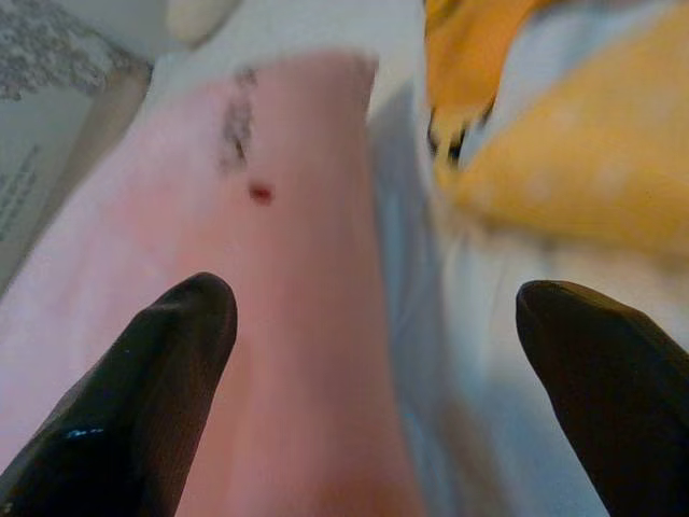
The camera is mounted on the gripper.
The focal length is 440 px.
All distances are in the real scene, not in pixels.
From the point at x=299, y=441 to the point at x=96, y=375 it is 3.0 in.
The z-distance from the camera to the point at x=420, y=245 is 9.0 in.
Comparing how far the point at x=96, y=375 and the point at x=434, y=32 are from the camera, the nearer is the point at x=96, y=375.
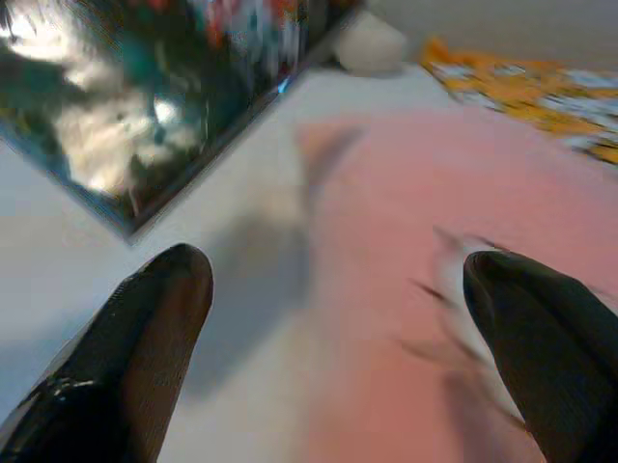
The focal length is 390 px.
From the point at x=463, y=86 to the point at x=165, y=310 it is 41.2 in.
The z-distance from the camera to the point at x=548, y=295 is 2.9 in.
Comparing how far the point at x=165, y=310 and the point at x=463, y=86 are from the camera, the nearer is the point at x=165, y=310.
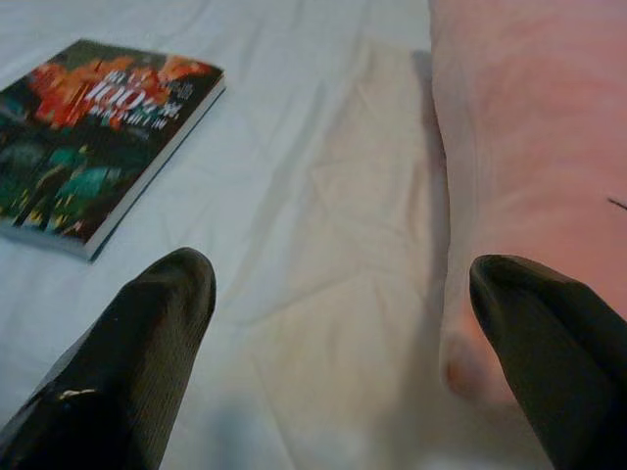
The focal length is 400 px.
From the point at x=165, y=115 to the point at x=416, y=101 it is 9.1 in.
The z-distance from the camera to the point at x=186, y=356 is 3.3 in.
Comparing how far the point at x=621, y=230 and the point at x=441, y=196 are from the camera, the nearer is the point at x=621, y=230.
